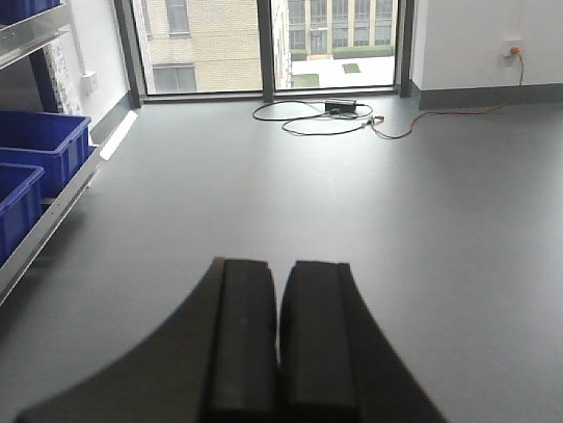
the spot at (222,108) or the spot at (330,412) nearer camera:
The spot at (330,412)
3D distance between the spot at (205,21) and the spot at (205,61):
0.23 m
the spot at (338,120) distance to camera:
2.69 m
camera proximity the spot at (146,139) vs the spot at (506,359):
The spot at (506,359)
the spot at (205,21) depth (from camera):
2.87 m
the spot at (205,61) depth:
2.97 m
